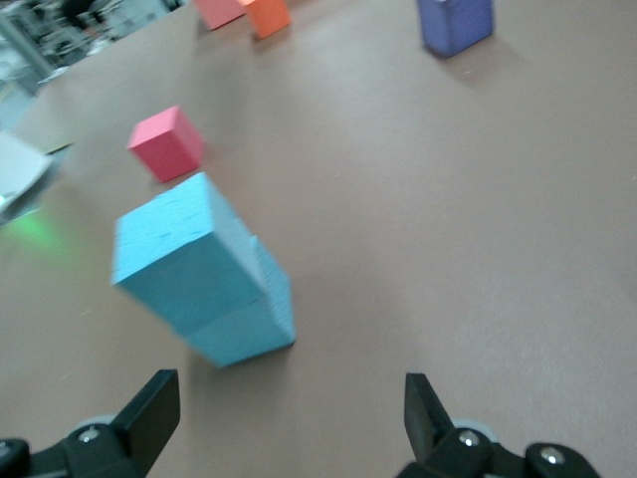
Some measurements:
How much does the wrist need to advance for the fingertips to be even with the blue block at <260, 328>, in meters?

0.097

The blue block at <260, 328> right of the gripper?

no

